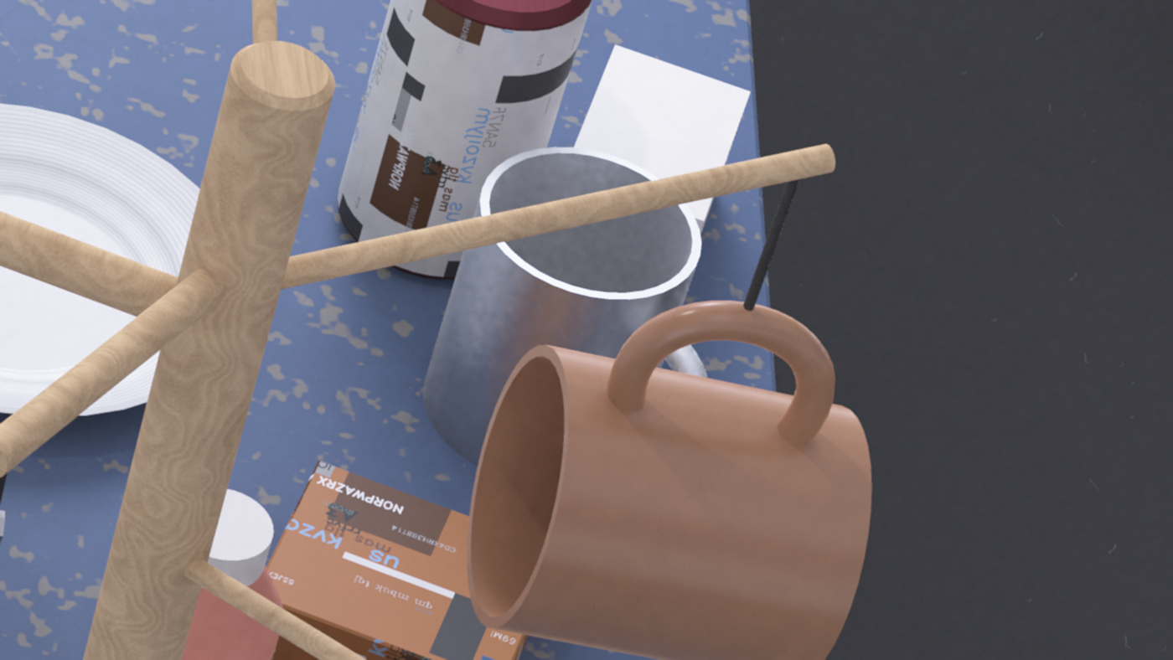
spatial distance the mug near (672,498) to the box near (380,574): 0.33 m.
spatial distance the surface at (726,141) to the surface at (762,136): 1.40 m.
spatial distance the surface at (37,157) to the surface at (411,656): 0.27 m.
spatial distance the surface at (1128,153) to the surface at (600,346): 1.65 m.
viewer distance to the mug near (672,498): 1.18 m.
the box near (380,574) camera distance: 1.50 m.
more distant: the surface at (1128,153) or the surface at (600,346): The surface at (1128,153).
